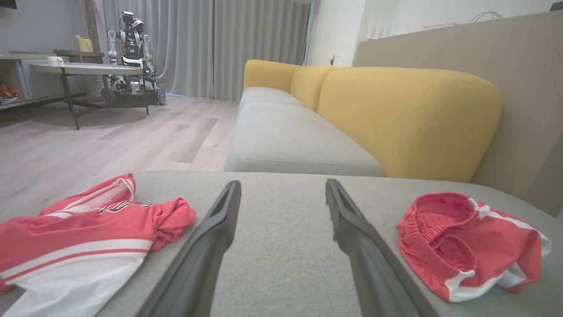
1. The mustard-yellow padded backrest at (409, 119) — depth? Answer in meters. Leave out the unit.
0.74
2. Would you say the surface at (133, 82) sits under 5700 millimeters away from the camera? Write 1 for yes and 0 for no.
1
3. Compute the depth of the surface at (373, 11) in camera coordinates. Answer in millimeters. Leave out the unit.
1706
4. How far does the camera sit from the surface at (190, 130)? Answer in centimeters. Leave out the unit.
199
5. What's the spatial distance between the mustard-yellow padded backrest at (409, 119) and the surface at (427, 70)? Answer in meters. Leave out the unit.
0.22
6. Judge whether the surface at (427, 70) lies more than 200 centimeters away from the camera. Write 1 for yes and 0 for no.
0
